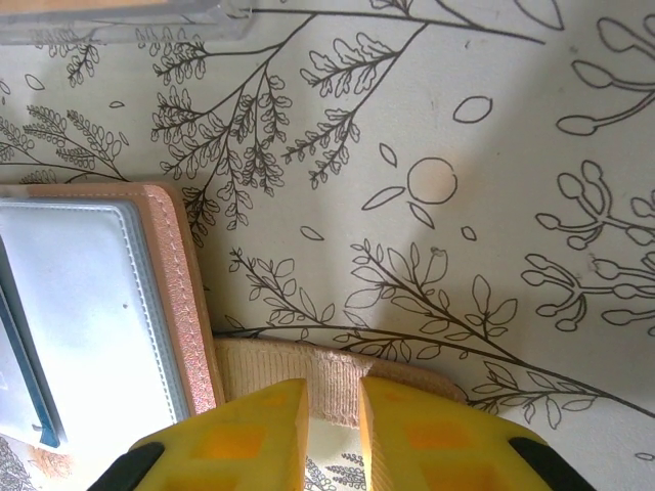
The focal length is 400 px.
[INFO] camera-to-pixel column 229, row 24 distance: 3 in
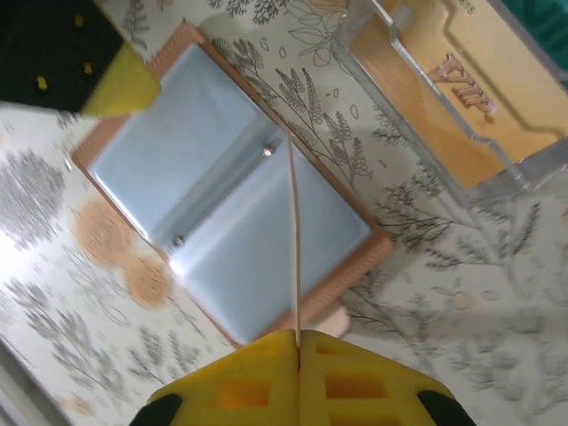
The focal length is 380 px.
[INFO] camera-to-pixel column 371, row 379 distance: 3 in
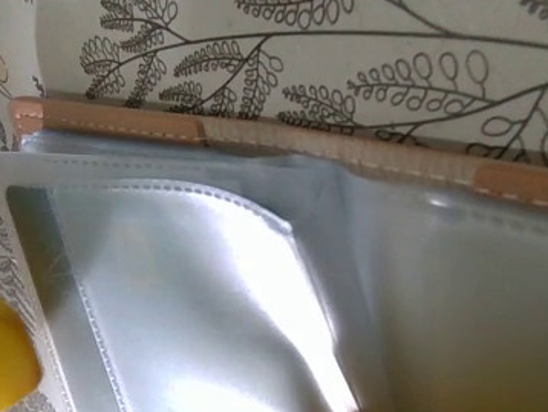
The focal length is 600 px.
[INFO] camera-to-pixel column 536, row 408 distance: 3 in
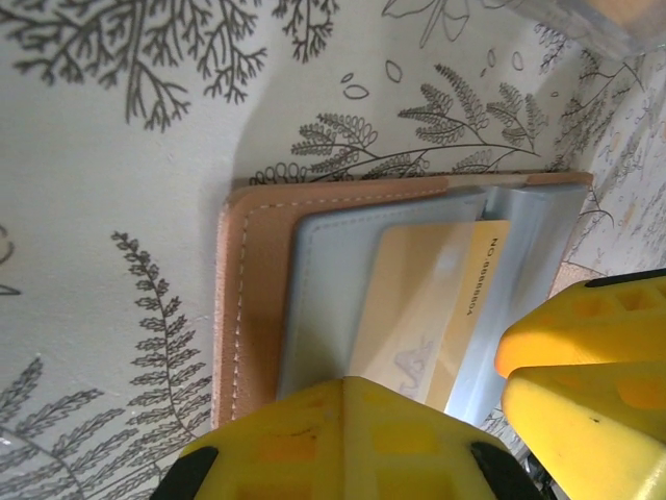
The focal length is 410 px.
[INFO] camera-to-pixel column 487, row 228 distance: 5 in
